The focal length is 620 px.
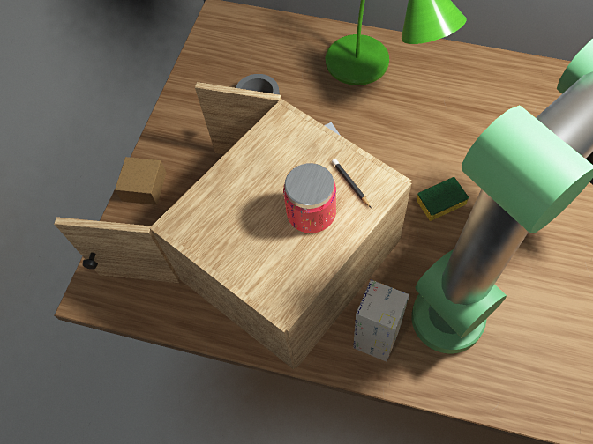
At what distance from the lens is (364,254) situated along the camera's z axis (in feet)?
3.625

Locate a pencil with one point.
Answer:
[350, 181]

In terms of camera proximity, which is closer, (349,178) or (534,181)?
(534,181)

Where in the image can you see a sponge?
[442, 198]

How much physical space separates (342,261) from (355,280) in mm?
148

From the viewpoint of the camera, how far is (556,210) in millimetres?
743

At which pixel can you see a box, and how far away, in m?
(140,181), 1.347 m

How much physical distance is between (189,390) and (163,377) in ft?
0.294

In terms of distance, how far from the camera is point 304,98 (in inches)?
58.76

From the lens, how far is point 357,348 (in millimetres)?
1188

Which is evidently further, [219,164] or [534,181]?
[219,164]

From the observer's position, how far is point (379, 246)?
1.174 meters

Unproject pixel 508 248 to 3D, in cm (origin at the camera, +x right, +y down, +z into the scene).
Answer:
(29.7, 3.8, 85.0)

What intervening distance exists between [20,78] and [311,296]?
191.9cm

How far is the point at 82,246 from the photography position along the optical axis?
117.4 centimetres

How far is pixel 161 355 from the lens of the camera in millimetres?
1887

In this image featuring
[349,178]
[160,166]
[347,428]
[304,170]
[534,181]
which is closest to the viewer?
[534,181]

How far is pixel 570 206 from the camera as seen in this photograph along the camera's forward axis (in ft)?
4.312

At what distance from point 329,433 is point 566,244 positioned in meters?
0.870

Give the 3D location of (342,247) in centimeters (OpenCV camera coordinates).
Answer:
(7.9, 4.3, 104.4)
